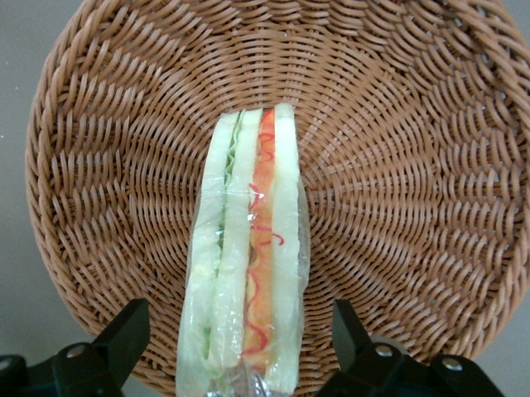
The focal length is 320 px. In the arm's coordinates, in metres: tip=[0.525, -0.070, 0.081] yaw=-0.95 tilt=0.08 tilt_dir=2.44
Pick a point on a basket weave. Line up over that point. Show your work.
Basket weave: at (397, 165)
Going straight down, the gripper lands at: (243, 305)
Error right in the image ≈ 0.092 m
Error up in the image ≈ 0.066 m
Image right, in the arm's axes = (cos(yaw), sin(yaw)) = (cos(-0.95), sin(-0.95)) = (0.582, -0.813)
Image up, in the arm's axes = (-sin(yaw), cos(yaw)) = (0.813, 0.582)
Move = error right × image right + error up × image up = 0.092 × (0.582, -0.813) + 0.066 × (0.813, 0.582) = (0.107, -0.036) m
New position = tip + move = (0.525, -0.070) + (0.107, -0.036) = (0.632, -0.106) m
Length of the move = √(0.107² + (-0.036)²) = 0.113 m
Lined up to begin with (within 0.02 m)? 0.113 ≥ 0.02, so no
